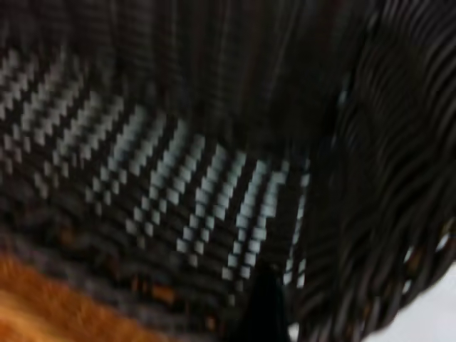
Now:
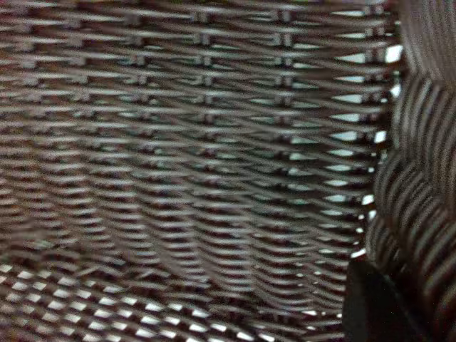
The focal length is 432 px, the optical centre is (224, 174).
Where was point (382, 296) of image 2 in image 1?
on the gripper
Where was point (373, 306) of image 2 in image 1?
on the gripper
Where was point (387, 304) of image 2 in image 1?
on the gripper
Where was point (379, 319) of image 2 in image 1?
on the gripper
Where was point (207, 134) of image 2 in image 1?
out of view
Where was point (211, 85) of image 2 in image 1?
out of view
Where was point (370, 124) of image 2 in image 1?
out of view
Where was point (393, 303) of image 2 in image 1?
on the gripper
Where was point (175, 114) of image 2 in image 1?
out of view
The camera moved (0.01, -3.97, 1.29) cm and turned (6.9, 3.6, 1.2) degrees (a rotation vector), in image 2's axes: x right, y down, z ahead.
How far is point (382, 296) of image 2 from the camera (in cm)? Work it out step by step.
Same point in image 1: it moves with the camera, so can't triangulate
Depth by eye ≈ 10.2 cm
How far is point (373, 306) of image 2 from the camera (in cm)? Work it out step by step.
Same point in image 1: it moves with the camera, so can't triangulate
Depth by eye ≈ 9.8 cm
